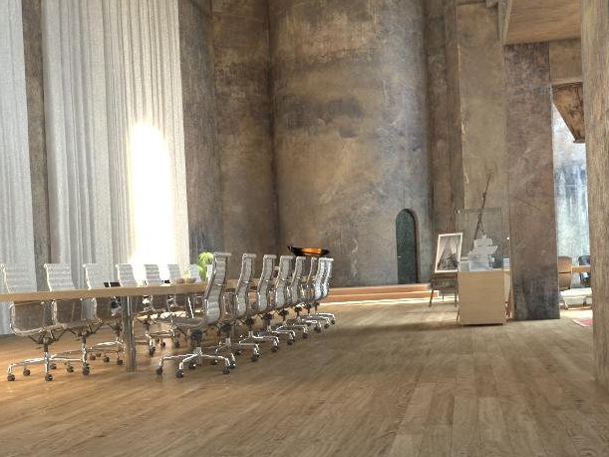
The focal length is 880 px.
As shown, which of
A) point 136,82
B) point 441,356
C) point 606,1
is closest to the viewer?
point 606,1

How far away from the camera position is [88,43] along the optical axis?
1773cm

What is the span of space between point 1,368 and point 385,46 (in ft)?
66.0

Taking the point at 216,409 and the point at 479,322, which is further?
the point at 479,322

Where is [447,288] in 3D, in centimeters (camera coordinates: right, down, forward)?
(287, 122, 1768)

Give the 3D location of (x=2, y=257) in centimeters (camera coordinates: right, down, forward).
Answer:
(-480, 47, 1378)

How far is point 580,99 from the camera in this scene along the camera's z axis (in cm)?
2088

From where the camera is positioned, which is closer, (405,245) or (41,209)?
(41,209)

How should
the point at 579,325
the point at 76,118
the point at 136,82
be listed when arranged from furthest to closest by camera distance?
1. the point at 136,82
2. the point at 76,118
3. the point at 579,325

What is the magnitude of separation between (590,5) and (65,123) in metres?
12.6

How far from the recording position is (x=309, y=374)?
692cm

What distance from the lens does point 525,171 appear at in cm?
1243

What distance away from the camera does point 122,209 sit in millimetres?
18870

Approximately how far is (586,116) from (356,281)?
20552mm

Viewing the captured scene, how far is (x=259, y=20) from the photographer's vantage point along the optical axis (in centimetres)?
2860

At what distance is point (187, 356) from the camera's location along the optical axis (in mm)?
7435

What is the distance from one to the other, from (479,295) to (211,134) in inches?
648

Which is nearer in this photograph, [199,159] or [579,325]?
[579,325]

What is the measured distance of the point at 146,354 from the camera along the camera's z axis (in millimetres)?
9516

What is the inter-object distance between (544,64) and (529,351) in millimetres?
5769

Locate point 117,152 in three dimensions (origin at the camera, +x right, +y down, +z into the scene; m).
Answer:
(-4.00, -1.62, 18.76)

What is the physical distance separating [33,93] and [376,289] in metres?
11.5

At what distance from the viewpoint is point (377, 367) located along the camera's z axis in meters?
7.20
